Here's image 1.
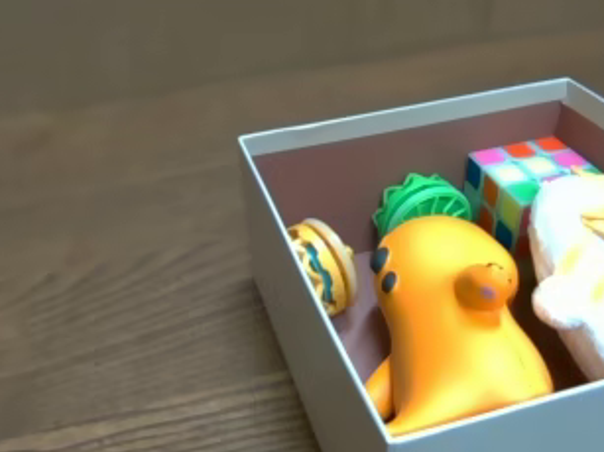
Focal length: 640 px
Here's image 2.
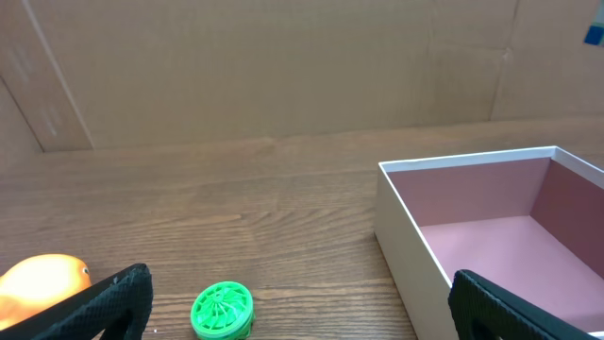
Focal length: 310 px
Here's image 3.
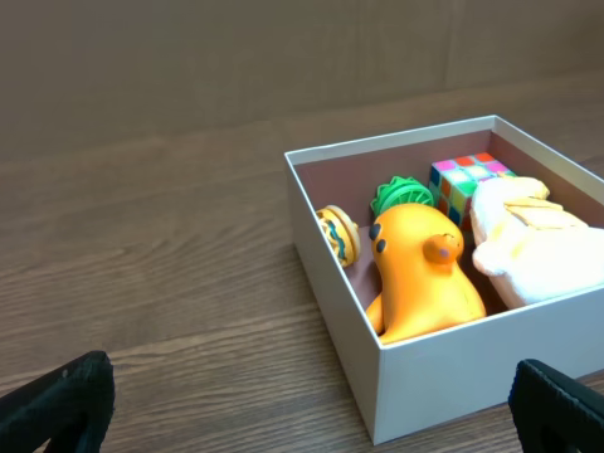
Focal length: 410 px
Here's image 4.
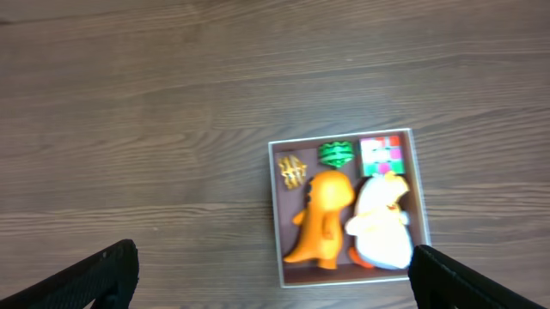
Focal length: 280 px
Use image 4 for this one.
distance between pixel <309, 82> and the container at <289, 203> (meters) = 0.209
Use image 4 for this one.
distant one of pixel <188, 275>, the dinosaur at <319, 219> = pixel <188, 275>
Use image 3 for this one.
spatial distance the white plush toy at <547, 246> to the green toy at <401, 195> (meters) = 0.123
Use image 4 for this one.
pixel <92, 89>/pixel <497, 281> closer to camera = pixel <497, 281>
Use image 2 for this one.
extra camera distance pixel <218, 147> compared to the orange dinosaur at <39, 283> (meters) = 0.318
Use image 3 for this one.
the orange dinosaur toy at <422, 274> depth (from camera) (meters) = 0.246
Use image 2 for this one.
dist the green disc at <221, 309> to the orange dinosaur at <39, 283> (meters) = 0.160
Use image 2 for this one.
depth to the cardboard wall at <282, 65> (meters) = 0.538
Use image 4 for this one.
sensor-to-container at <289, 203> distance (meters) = 0.456
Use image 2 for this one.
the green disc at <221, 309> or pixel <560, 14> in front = green disc at <221, 309>
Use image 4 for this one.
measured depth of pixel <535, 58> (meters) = 0.459
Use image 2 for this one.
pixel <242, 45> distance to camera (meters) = 0.519
